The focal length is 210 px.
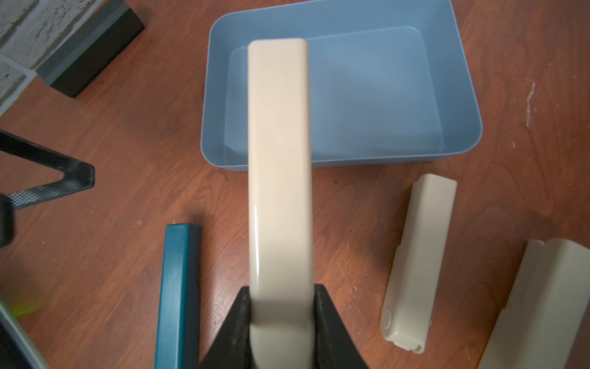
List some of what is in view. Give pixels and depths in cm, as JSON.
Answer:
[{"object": "beige pruning pliers", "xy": [279, 144], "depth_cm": 8.3}, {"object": "storage box", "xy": [367, 95], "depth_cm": 25.3}]

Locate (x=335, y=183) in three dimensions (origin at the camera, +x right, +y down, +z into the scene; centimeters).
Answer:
(5.4, 0.1, 23.6)

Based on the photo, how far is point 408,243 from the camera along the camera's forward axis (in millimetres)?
187

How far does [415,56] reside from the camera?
0.840ft

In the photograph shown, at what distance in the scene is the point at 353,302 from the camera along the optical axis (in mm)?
209

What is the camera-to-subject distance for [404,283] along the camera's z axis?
0.582 ft

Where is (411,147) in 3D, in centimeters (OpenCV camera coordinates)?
(13.9, -3.7, 23.3)

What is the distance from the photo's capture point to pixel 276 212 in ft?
0.27

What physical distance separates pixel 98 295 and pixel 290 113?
31.0 cm

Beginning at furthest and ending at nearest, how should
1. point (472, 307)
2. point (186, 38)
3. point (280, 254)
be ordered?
1. point (186, 38)
2. point (472, 307)
3. point (280, 254)

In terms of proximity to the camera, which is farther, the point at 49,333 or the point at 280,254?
the point at 49,333

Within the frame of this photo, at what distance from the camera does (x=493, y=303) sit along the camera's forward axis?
19.7cm

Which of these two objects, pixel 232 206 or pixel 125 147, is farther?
pixel 125 147

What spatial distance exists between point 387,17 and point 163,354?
0.42 meters

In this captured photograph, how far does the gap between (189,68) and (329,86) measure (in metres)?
0.20

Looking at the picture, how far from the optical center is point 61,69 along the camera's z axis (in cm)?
28.9

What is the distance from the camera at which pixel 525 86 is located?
24.1cm

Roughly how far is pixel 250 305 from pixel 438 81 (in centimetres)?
28.4
